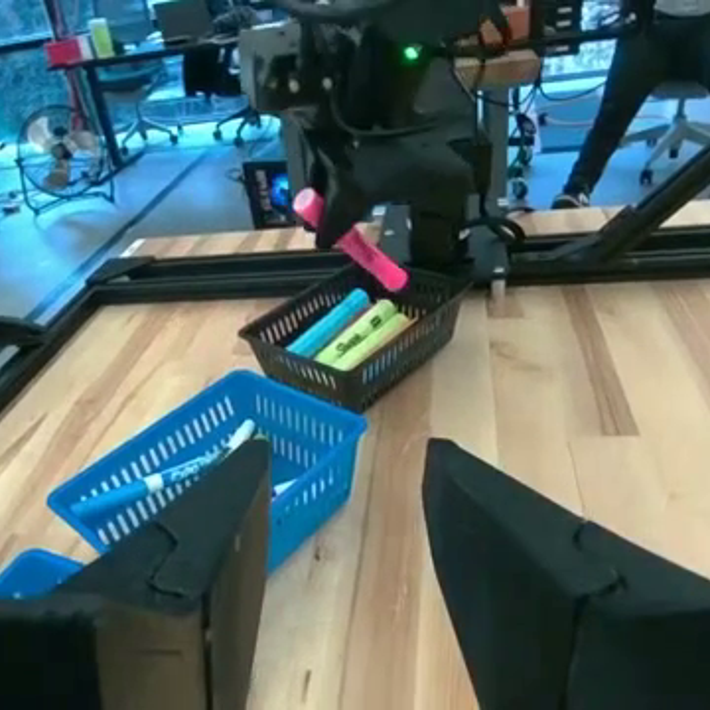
(1) What is the forward (approach-axis) distance from the jaw tips to the pink marker seen at <355, 249>?
Solution: Something like 348mm.
(2) The blue marker seen at <348, 316> within 900mm of the fingers' ends?
Solution: yes
